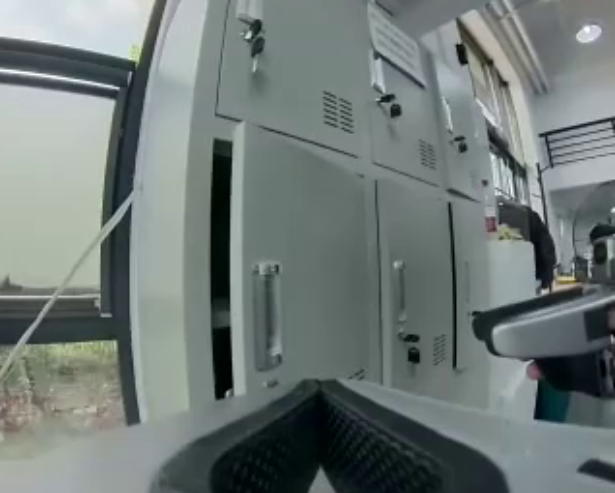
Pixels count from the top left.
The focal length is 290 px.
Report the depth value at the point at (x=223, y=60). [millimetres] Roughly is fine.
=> 337 millimeters.
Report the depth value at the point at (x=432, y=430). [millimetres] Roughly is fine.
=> 67 millimeters.
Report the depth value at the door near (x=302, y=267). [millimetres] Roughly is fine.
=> 350 millimeters.
